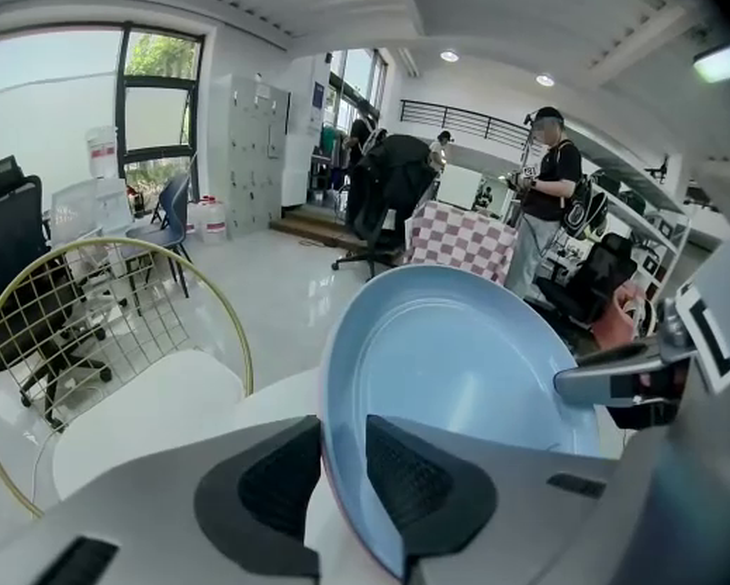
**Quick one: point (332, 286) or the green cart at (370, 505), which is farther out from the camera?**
There isn't a green cart in this view.

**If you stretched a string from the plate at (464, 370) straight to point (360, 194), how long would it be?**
~1.56m

